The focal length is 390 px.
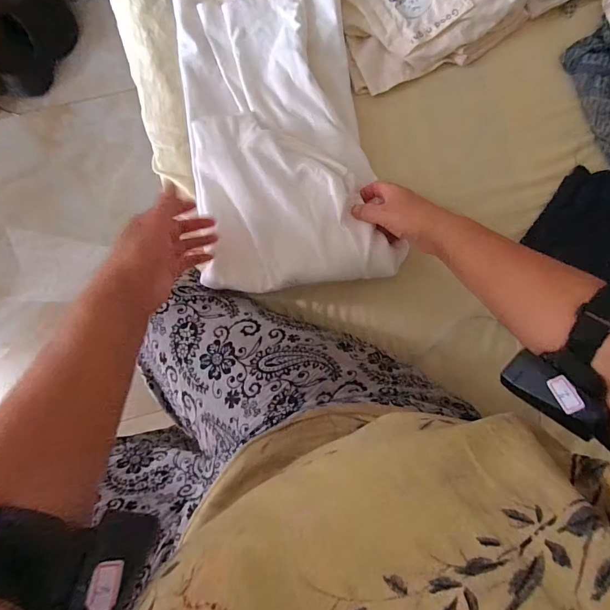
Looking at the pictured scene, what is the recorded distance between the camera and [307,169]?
46.3 centimetres

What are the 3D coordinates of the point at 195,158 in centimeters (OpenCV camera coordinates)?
(-13.6, -18.9, 49.3)

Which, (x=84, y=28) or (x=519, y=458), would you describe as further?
(x=84, y=28)

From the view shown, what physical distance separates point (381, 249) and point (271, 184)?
15.3 centimetres

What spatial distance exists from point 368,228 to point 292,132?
0.166 meters

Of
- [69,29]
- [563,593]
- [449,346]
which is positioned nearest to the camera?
[563,593]

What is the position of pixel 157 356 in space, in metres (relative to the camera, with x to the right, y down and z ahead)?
(-0.157, 0.052, 0.455)

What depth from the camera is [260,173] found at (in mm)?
463

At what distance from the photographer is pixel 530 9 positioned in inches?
19.17

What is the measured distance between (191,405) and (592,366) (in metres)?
0.377

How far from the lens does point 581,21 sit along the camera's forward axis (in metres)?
0.482

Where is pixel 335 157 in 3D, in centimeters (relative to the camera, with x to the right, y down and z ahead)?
(4.2, -19.4, 48.6)

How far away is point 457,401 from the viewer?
423 mm

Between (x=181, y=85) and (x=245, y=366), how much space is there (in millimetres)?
379

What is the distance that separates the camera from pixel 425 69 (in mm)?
493

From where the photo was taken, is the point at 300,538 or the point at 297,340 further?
the point at 297,340

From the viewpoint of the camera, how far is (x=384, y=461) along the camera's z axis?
0.219 m

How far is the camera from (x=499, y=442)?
0.205m

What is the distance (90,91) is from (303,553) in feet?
3.819

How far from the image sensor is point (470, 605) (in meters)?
0.156

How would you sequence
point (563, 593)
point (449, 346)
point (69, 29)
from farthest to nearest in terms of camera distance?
1. point (69, 29)
2. point (449, 346)
3. point (563, 593)

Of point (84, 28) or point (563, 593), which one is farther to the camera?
point (84, 28)

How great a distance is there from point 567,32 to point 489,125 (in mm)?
187
